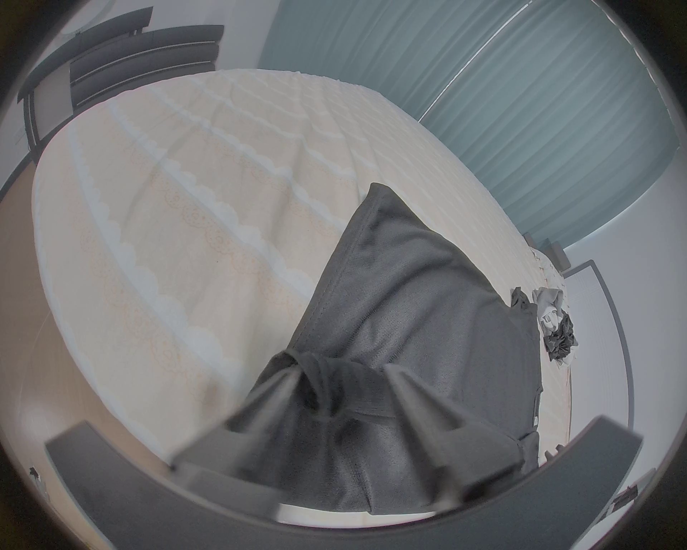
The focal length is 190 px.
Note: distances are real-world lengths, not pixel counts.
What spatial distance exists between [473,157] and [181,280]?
5.655ft

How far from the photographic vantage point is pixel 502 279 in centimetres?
36.2

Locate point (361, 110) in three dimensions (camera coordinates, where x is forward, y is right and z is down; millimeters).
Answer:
(438, 56, -490)

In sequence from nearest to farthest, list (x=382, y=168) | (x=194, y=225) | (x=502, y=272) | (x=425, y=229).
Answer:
1. (x=194, y=225)
2. (x=425, y=229)
3. (x=382, y=168)
4. (x=502, y=272)

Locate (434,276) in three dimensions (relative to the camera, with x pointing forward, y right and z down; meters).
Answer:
(0.206, 0.108, 0.001)

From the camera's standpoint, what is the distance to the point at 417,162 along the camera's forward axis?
40.4 centimetres

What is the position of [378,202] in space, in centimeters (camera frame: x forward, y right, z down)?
(20.3, 4.1, -8.4)

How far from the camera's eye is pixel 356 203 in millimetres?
208

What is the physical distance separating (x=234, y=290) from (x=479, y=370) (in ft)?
0.876

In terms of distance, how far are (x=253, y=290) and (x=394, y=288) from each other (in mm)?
117

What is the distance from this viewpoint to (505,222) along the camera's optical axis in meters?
0.778

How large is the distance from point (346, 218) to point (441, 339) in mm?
158

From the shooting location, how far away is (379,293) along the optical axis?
0.500 feet

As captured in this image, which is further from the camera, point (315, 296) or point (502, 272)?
point (502, 272)

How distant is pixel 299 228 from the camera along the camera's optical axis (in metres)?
0.159

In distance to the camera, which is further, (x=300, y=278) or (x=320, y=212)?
(x=320, y=212)

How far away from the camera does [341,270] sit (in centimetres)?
15.0

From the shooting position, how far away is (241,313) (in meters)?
0.109

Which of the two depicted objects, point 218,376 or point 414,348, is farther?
point 414,348

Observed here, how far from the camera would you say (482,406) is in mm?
160

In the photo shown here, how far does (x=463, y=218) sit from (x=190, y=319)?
0.499 meters

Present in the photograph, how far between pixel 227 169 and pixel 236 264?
0.343 ft

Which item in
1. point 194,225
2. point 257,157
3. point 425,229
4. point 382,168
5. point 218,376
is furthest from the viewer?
point 382,168
